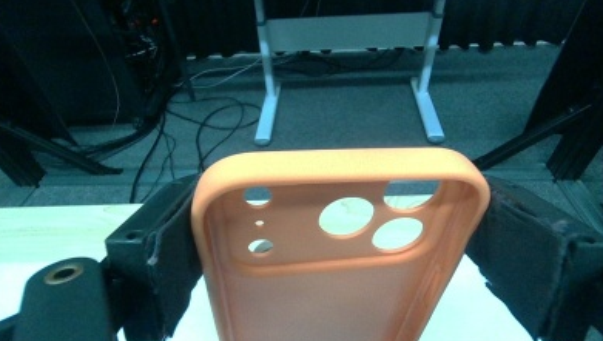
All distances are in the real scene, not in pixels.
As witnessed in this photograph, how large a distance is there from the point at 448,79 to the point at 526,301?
191.4cm

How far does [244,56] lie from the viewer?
2092mm

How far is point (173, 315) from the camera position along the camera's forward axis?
0.072 meters

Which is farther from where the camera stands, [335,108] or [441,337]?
[335,108]

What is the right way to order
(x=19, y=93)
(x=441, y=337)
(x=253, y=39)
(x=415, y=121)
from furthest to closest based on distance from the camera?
1. (x=253, y=39)
2. (x=415, y=121)
3. (x=19, y=93)
4. (x=441, y=337)

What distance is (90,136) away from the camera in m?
1.564

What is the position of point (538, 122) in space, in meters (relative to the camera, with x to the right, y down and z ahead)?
(0.825, -0.166, 1.153)

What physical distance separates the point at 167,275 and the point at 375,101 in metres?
1.685

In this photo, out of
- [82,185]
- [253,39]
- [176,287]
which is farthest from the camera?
[253,39]

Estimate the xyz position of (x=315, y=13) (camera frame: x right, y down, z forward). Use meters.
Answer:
(0.071, -0.799, 1.708)

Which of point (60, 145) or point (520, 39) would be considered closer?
point (60, 145)

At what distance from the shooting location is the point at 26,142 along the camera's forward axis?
4.159 feet

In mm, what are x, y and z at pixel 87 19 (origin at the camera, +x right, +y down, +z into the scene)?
(-775, -548, 1216)

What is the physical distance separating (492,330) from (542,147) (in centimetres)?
134.6

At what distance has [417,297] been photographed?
10.6cm

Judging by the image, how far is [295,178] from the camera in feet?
0.233

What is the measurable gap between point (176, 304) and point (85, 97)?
1.671 metres

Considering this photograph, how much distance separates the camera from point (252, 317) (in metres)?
0.103

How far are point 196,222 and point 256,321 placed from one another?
0.159 ft

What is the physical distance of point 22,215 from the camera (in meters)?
0.444

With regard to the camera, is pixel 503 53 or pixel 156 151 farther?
pixel 503 53

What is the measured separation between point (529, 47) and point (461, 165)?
2.417 meters

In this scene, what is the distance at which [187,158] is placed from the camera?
1455mm
